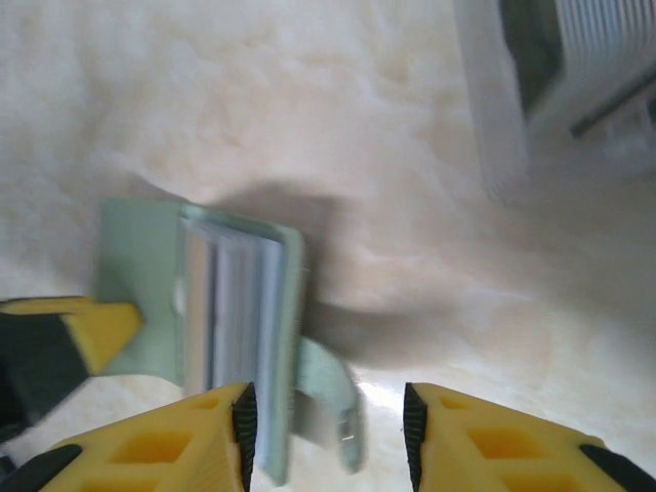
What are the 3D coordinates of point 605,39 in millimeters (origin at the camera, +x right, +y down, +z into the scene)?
(71, -54, 103)

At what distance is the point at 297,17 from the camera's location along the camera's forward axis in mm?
161

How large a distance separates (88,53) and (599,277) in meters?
0.317

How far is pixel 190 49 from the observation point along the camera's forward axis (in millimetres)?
204

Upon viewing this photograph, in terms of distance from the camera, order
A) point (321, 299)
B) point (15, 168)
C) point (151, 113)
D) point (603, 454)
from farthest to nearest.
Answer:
point (15, 168) > point (151, 113) > point (321, 299) > point (603, 454)

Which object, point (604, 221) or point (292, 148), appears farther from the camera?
point (292, 148)

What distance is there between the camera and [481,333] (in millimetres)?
128

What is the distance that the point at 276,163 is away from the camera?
0.573ft

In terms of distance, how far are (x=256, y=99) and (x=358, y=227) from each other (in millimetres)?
77

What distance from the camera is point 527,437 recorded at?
0.068 m

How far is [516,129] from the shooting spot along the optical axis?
0.117 metres

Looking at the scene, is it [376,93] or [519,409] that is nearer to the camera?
[519,409]

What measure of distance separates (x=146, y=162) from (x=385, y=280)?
0.169 metres

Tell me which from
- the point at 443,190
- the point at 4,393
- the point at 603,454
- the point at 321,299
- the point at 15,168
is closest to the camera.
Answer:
the point at 603,454

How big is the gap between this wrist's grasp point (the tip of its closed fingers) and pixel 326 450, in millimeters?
91

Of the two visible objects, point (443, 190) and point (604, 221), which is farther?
point (443, 190)

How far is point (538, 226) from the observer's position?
0.116 m

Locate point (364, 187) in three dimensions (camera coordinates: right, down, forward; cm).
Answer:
(1.3, -2.3, 14.9)

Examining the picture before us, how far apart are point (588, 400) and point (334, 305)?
89 mm

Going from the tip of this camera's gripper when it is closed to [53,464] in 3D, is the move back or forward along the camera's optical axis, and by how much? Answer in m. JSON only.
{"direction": "back", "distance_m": 0.034}

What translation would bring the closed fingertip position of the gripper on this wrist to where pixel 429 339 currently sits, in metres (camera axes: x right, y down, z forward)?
(0.034, -0.005, 0.045)

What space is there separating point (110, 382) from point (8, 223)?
0.748 feet

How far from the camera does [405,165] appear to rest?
13.9cm

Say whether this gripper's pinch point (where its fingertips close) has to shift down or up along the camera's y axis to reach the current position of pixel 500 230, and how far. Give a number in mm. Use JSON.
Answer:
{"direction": "up", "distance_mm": 41}

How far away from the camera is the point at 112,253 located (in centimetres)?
23.6

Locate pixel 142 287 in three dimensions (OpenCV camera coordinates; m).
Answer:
(-0.107, 0.021, 0.231)
